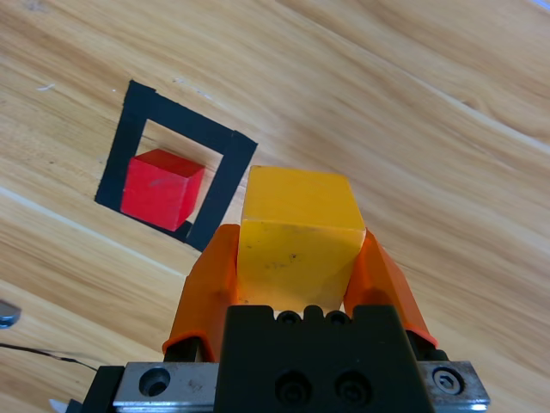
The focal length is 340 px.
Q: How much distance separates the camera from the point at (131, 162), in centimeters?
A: 21.7 cm
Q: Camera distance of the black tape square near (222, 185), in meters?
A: 0.260 m
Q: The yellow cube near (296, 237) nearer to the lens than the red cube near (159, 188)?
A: yes
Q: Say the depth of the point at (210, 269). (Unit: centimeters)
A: 11.5 cm
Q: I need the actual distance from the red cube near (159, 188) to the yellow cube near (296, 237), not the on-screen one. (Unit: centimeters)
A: 13.4 cm
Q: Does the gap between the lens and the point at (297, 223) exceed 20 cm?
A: no
